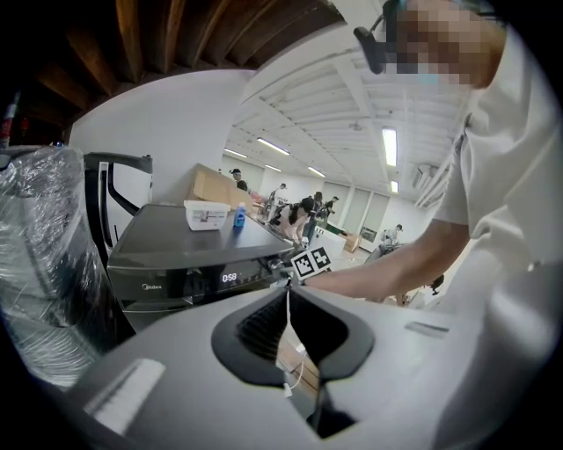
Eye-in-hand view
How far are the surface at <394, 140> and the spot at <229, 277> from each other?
It's about 2.28 m.
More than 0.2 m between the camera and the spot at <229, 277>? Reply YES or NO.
YES
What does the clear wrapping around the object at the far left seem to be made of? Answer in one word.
Plastic
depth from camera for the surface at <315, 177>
It's about 4.69 m away.
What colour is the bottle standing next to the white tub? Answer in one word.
Blue
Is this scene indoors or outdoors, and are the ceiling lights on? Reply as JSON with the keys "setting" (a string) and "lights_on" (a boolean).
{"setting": "indoors", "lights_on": true}
